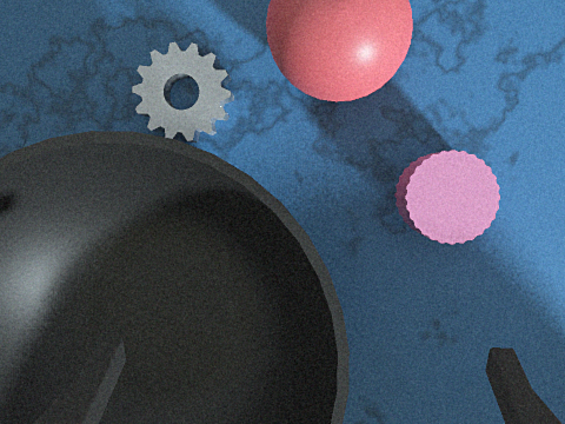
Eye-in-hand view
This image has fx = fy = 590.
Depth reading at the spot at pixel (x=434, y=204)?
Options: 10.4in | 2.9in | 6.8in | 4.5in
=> 6.8in
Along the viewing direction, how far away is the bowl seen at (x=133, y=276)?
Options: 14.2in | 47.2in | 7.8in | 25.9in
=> 7.8in
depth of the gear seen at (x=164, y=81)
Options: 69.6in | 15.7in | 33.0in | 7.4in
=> 7.4in
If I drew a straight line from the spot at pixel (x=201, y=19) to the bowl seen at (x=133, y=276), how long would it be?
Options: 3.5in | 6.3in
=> 3.5in
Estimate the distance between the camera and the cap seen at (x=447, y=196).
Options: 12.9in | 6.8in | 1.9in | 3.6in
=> 6.8in
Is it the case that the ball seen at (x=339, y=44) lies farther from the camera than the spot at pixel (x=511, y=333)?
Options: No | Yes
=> No
